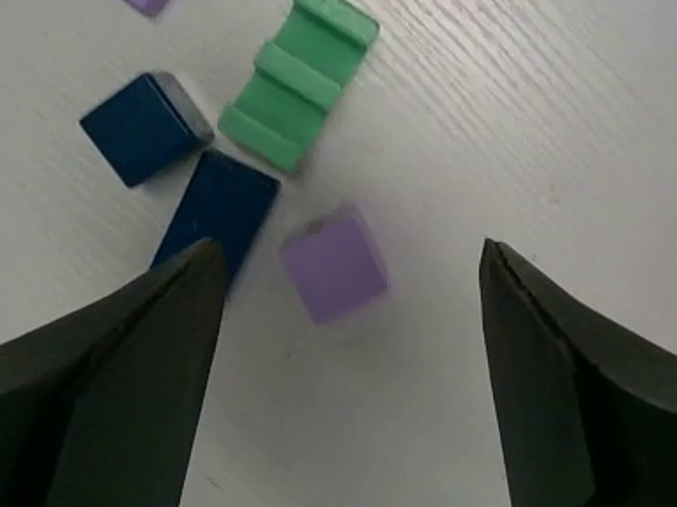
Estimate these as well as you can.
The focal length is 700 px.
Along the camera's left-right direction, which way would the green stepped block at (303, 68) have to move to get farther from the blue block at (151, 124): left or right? right
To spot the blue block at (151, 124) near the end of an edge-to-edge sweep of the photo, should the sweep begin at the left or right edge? right
